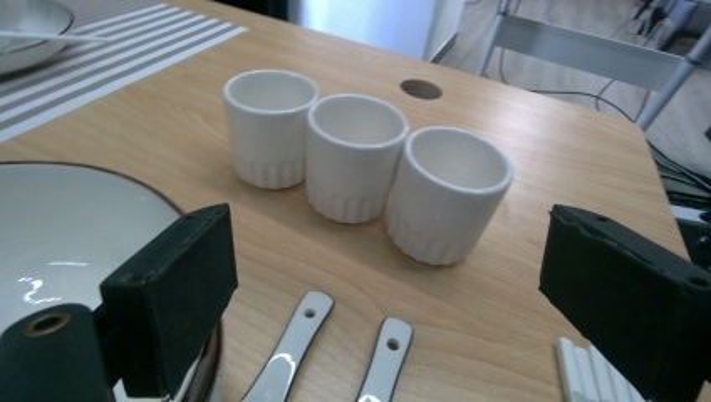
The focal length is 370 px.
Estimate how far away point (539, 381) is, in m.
0.190
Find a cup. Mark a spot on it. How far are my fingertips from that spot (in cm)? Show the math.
Where the fingertips would meet: pixel (383, 221), depth ~ 11.2 cm
Cup: pixel (455, 171), depth ~ 24.3 cm
Forward = object depth - fingertip depth = 24.3 - 11.2 = 13.1 cm
Right of the fingertips ~ 5.8 cm
Down from the fingertips ~ -2.5 cm
Distance = sqrt(forward**2 + right**2 + down**2) = sqrt(13.1**2 + 5.8**2 + (-2.5)**2) = 14.5 cm
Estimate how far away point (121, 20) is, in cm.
46.2
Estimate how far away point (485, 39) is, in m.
2.458
